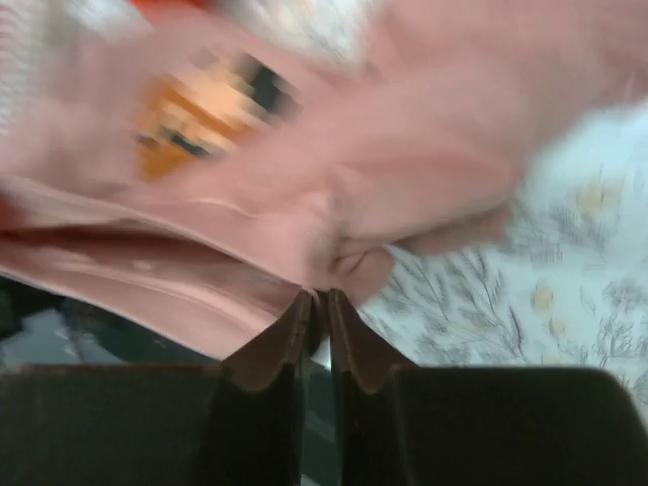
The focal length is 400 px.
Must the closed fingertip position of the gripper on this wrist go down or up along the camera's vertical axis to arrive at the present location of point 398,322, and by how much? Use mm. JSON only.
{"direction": "down", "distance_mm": 36}

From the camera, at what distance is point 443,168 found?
194 mm

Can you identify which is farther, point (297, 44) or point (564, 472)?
point (297, 44)

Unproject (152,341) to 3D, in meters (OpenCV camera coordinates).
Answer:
(-0.198, 0.109, 0.457)

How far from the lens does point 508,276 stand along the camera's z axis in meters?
0.245

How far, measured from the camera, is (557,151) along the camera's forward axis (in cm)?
21.8

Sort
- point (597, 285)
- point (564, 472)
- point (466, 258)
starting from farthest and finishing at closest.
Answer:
1. point (466, 258)
2. point (597, 285)
3. point (564, 472)

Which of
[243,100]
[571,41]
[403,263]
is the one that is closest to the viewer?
[571,41]

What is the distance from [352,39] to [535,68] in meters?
0.118

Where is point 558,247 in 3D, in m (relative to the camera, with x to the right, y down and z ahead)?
(0.135, 0.000, 0.228)

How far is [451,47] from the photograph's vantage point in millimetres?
227

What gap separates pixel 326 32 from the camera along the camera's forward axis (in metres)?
0.273

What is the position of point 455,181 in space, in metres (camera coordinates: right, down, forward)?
(0.063, -0.032, 0.191)

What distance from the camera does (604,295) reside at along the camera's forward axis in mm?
221

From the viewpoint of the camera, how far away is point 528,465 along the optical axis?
3.0 centimetres

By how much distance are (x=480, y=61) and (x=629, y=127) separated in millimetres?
82

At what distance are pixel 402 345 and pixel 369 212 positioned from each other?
0.497 ft

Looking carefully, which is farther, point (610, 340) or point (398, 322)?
point (398, 322)

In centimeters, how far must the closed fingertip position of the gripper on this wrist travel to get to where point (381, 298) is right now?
15.2

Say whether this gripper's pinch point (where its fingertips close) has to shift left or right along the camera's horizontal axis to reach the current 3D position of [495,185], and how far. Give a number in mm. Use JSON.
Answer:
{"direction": "right", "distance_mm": 87}

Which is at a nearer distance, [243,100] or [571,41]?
[571,41]

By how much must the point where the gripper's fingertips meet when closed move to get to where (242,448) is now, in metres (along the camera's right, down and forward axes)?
(-0.009, 0.008, -0.097)

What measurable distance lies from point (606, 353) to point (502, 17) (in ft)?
0.649

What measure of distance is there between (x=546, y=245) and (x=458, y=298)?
63 millimetres

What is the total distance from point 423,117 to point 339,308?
133mm

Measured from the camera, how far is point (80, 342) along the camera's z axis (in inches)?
21.59

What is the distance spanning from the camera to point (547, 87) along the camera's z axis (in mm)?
205
